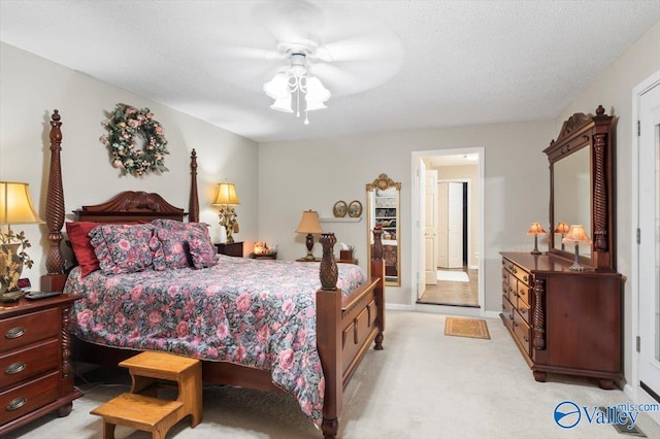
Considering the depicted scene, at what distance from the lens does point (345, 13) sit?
218 cm

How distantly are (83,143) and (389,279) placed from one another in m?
3.93

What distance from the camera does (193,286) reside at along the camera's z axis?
96.1 inches

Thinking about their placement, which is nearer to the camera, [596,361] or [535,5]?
[535,5]

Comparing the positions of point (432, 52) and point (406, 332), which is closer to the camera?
point (432, 52)

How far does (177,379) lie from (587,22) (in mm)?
3288

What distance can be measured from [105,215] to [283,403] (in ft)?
7.20

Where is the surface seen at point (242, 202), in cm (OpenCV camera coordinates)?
(-128, -25, 543)

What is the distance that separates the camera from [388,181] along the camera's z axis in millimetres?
5199

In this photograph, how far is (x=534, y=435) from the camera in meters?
2.17

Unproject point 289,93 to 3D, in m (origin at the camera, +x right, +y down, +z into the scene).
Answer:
(-0.32, -0.98, 2.88)

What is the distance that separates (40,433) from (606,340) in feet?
12.6

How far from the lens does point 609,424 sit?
2.30 m

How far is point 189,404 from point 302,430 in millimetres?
704

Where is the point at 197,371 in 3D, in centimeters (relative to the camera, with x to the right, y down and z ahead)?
(-82, 94, 228)

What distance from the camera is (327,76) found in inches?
123

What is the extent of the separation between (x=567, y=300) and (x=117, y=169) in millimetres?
3980

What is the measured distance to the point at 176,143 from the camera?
4.11 metres

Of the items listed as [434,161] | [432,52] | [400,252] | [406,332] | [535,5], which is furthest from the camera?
[434,161]

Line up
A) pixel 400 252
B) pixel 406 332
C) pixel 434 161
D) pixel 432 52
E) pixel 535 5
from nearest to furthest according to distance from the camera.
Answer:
pixel 535 5 < pixel 432 52 < pixel 406 332 < pixel 400 252 < pixel 434 161

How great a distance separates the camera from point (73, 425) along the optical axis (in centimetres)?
230

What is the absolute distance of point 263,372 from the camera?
89.0 inches

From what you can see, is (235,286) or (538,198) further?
(538,198)
